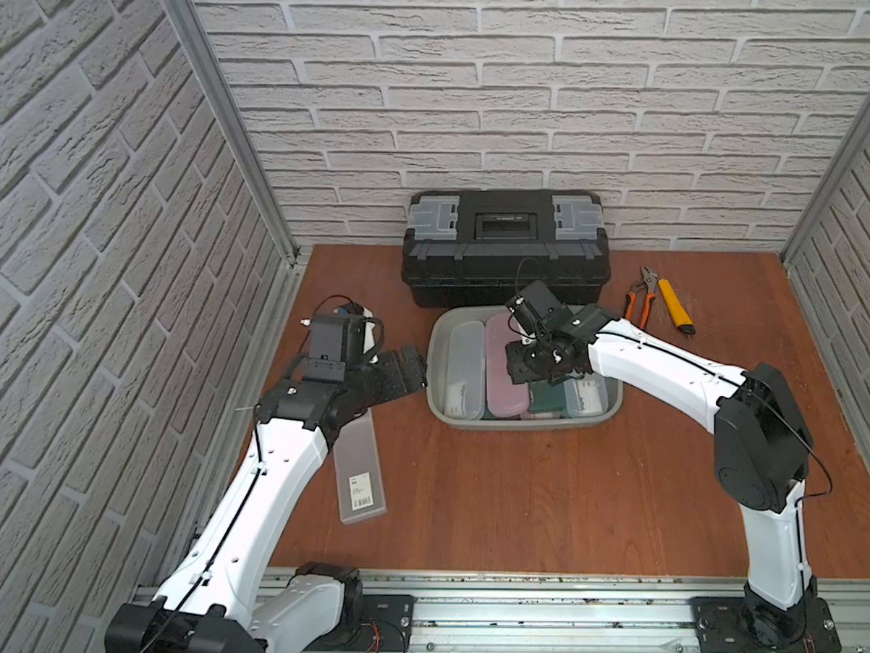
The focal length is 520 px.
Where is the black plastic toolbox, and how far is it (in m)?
(516, 245), 0.998 m
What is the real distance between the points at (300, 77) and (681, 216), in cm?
83.8
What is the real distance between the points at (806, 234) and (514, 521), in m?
0.91
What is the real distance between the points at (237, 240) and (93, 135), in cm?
38.2
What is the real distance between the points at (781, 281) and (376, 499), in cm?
96.5
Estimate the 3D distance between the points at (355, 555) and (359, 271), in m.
0.63
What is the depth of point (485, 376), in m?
0.97
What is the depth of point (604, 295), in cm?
113.3
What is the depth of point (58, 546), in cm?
64.1
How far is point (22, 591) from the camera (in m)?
0.59
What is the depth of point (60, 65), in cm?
62.4
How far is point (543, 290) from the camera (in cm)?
73.0
